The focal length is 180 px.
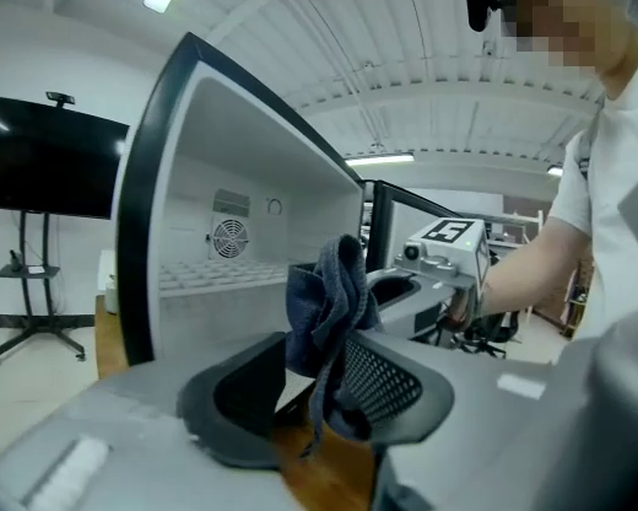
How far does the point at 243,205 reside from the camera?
383 millimetres

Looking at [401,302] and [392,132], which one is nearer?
[401,302]

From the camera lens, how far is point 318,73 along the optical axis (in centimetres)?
150.9

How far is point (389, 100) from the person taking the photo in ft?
5.23

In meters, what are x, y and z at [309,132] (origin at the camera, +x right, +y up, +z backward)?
(-0.011, 0.164, -0.215)

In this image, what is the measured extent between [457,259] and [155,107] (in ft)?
0.93

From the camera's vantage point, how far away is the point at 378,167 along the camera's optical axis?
3.41 m

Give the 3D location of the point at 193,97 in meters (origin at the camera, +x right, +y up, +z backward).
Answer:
(-0.115, 0.143, -0.114)

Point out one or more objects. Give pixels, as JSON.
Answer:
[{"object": "cloth", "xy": [326, 299]}]

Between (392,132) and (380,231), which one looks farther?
(392,132)

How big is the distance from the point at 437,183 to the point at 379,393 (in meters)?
3.84

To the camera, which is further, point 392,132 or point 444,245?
point 392,132

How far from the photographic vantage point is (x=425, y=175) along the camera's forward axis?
302.3 centimetres

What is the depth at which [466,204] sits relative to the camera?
9.411 ft

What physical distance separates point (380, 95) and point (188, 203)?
2.38 m

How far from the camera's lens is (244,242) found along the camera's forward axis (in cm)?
39.4

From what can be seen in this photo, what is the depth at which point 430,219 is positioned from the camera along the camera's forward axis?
0.47 metres

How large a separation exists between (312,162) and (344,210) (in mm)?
166
